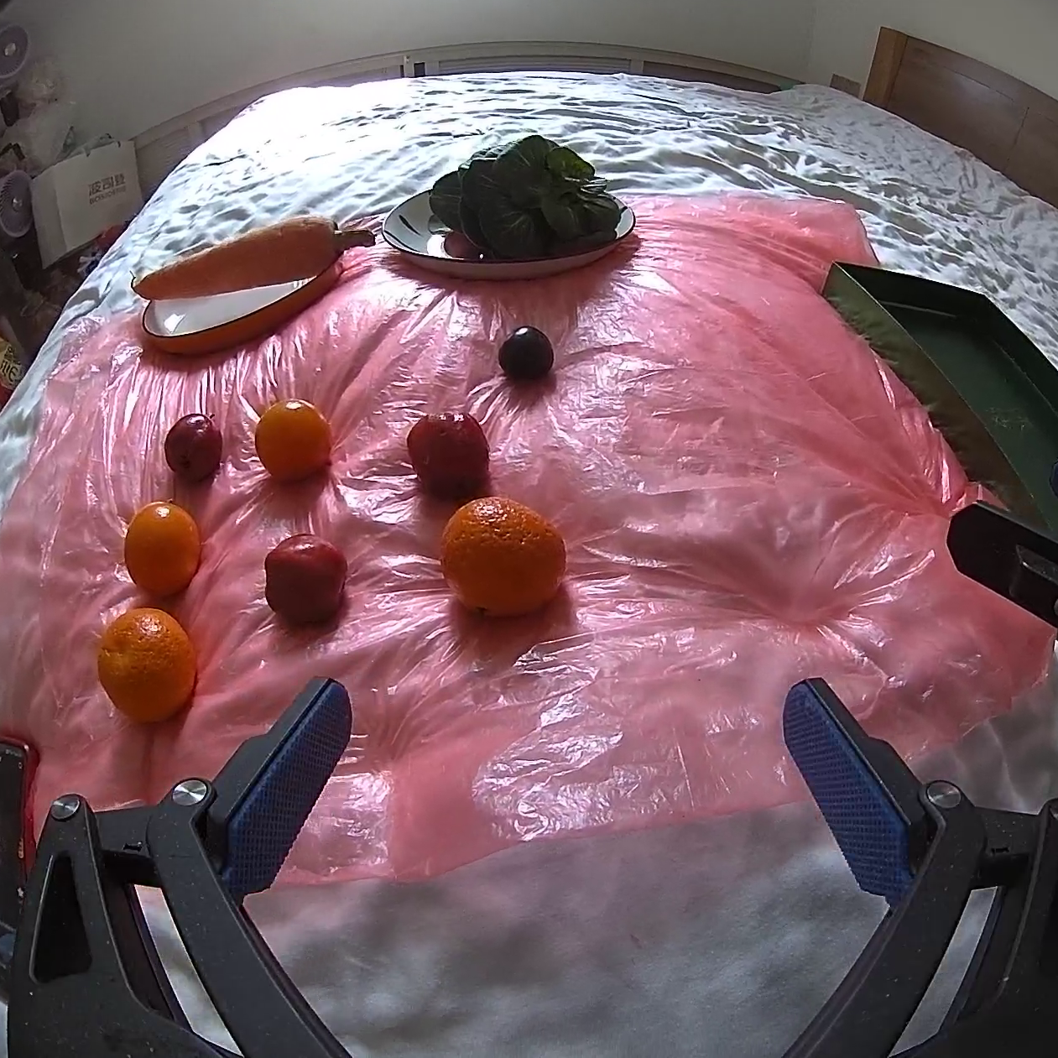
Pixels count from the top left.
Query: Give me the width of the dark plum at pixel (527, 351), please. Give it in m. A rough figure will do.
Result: around 0.03m
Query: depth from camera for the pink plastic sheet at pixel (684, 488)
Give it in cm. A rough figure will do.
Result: around 20cm
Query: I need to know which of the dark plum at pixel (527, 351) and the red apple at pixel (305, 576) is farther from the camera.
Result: the dark plum
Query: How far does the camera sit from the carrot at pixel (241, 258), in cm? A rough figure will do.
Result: around 27cm
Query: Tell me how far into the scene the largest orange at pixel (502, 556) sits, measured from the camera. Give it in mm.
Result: around 165mm
